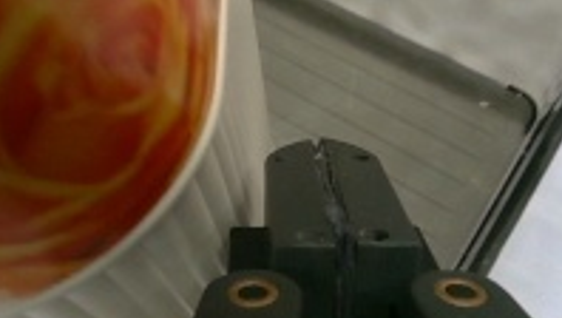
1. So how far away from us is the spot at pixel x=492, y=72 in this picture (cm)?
20.4 cm
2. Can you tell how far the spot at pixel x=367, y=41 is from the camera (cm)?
21.6 cm
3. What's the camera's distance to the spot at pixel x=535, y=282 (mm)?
177 mm
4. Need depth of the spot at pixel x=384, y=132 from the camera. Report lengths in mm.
200 mm
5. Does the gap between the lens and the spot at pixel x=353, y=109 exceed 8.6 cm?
yes
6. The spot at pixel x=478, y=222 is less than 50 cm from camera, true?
yes
